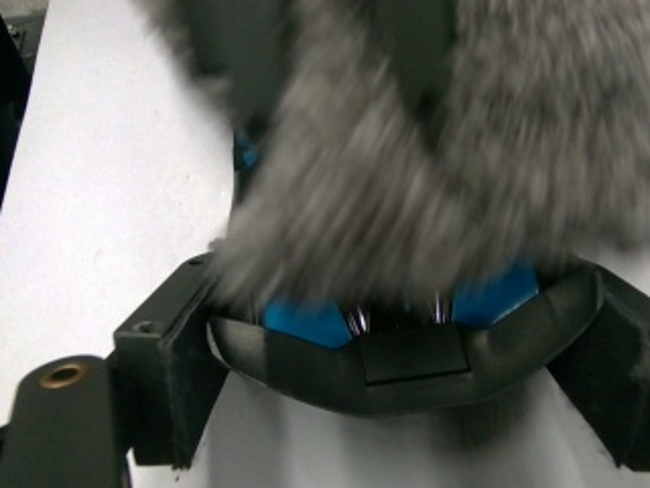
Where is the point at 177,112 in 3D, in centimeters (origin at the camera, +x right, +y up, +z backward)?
(-4.8, 4.2, -14.5)

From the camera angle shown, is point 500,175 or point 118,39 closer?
point 500,175

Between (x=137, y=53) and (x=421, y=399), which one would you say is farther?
(x=137, y=53)

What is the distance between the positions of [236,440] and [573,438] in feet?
0.244

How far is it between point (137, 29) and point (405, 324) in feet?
0.512

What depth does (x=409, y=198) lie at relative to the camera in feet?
0.188

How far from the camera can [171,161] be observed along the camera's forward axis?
13.6cm

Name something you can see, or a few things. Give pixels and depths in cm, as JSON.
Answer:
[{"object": "blurred cloth", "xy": [482, 153], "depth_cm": 6.6}]

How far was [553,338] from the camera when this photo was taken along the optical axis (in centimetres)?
6.6

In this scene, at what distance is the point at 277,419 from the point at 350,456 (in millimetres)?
18

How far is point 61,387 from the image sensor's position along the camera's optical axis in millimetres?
54

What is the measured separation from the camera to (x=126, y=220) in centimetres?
12.7

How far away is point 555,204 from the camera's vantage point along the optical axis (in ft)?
0.221

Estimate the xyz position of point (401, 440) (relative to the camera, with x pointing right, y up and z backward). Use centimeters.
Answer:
(1.7, -4.3, -9.6)

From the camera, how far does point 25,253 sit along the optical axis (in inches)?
4.85

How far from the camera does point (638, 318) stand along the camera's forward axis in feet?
0.204

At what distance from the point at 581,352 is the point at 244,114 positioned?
6.7 centimetres

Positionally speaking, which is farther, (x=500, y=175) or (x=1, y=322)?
(x=1, y=322)
